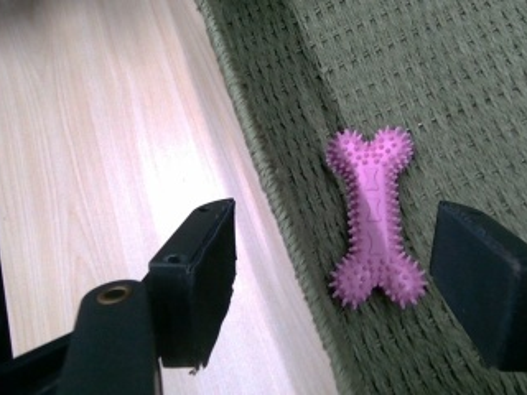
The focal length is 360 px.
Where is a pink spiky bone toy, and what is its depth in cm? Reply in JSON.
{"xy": [374, 218], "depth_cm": 22.5}
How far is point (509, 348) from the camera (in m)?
0.071
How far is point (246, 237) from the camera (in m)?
0.268
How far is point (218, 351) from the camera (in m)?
0.251
